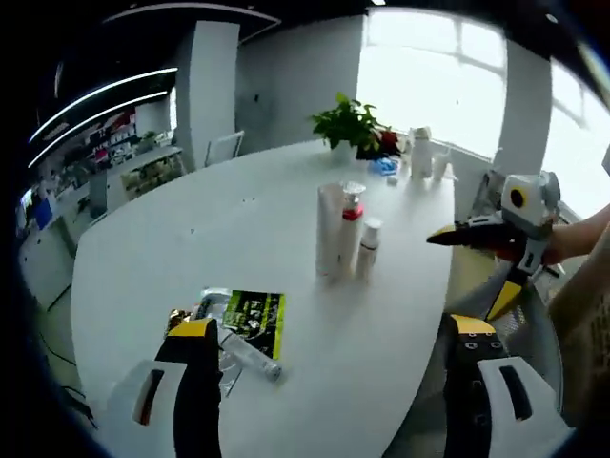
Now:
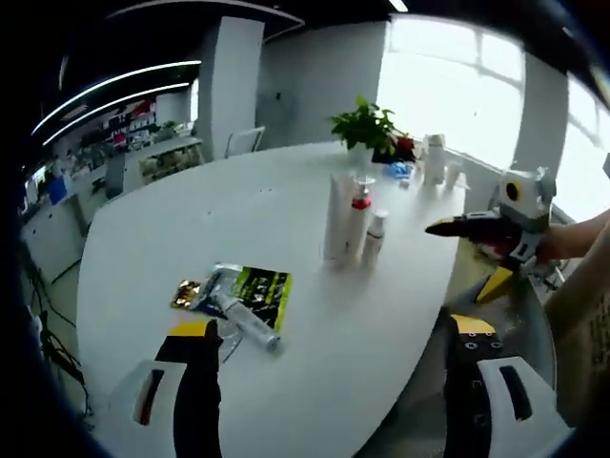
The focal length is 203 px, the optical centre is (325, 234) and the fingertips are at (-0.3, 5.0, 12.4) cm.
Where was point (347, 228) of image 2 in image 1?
[338, 240]
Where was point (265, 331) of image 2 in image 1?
[264, 362]
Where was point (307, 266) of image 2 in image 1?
[300, 285]
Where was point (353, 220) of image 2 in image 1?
[344, 232]
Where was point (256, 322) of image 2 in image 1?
[254, 353]
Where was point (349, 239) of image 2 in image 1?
[341, 252]
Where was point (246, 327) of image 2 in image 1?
[244, 359]
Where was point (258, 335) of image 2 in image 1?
[258, 366]
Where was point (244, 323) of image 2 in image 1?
[241, 356]
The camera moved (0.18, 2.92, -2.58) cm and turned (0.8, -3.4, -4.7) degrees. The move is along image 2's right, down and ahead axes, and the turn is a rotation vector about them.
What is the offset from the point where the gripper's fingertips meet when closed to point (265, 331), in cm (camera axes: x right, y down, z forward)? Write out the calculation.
In image 1: (264, 362)
Lens distortion: too large to triangulate
Estimated depth ≈ 22.9 cm
Right of the camera ≈ -7.7 cm
Down from the camera ≈ 12.4 cm
Offset = (right, down, depth) - fingertips = (-7.7, 12.4, 22.9) - (-0.3, 5.0, 12.4) = (-7.4, 7.4, 10.5) cm
If I closed now, would that point be between the fingertips? no
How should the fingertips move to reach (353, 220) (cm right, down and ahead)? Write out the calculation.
In image 1: (344, 232)
Lens distortion: small
Corrected for the turn = (344, 232) rotated by (-0.8, 3.4, 4.7) degrees = (356, 237)
Parallax in y = 237 - 220 = 17 px
Pixels from centre = 237 - 234 = 3 px
Depth = (focal length · move down - pixels from centre · move ahead) / parallax = (203 · 2.92 - 3 · (-2.58)) / 17 = (592.76 - (-7.74)) / 17 = 600.5 / 17 = 35.3 cm
Right of the camera = (x - centre x) · depth / focal length = (353 - 325) · 35.3 / 203 = 4.9 cm
Down from the camera = (y - centre y) · depth / focal length = (220 - 234) · 35.3 / 203 = -2.4 cm
Offset = (right, down, depth) - fingertips = (4.9, -2.4, 35.3) - (-0.3, 5.0, 12.4) = (5.2, -7.4, 22.9) cm
If I closed now, would that point be between the fingertips? no
